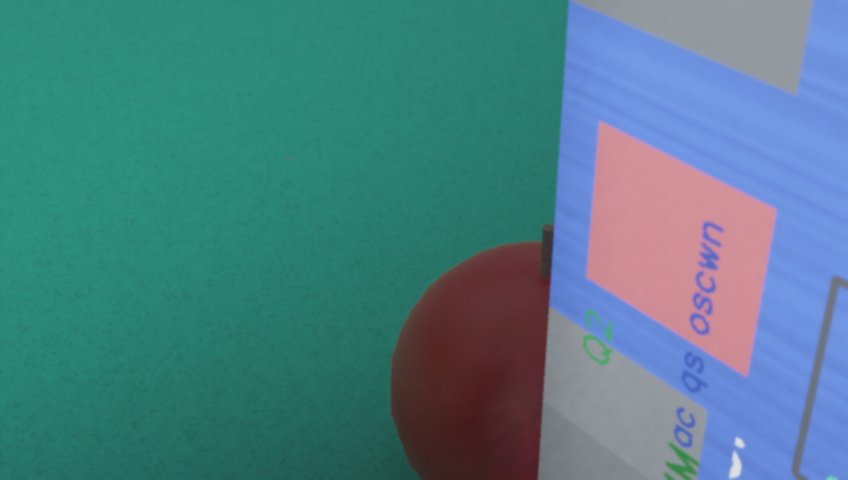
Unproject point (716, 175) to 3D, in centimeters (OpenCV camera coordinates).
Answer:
(3.1, -0.7, 13.3)

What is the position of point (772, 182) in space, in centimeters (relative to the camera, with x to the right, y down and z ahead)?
(3.5, -0.6, 12.7)

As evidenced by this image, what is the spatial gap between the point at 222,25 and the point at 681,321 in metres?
0.358

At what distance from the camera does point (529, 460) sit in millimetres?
223

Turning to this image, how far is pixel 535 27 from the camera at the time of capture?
1.551 feet

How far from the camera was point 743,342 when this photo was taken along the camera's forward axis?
0.139 m

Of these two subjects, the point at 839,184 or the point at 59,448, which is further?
the point at 59,448

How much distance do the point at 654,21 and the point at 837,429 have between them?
0.047m

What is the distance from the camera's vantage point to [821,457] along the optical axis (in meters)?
0.135

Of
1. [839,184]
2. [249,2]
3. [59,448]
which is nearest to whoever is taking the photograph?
[839,184]

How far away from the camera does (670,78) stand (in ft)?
0.438

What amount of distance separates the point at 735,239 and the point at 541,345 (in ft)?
0.305

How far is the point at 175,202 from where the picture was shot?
0.366 m

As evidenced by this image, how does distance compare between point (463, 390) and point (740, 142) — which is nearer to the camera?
point (740, 142)

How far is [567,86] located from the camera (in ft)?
0.482

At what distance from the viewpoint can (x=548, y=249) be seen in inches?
9.14

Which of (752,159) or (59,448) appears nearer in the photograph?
(752,159)

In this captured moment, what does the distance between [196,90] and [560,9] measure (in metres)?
0.148

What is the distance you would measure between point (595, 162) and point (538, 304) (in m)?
0.085

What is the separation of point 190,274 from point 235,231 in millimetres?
23

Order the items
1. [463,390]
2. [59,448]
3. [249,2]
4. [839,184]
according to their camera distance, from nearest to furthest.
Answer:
[839,184], [463,390], [59,448], [249,2]

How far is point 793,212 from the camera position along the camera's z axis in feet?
0.415

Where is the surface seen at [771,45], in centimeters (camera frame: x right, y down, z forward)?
(3.4, -1.9, 12.2)
